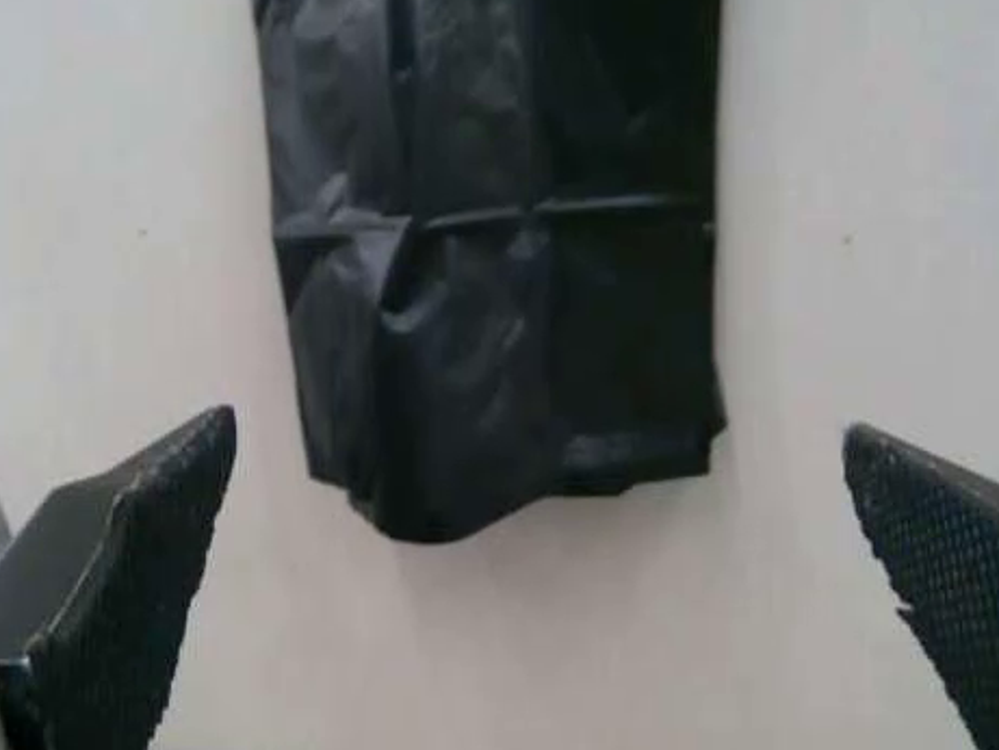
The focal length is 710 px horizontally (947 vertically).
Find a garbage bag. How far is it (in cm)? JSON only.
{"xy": [490, 68], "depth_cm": 38.3}
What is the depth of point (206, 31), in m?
0.486
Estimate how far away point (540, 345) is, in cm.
42.4
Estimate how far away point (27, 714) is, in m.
0.070
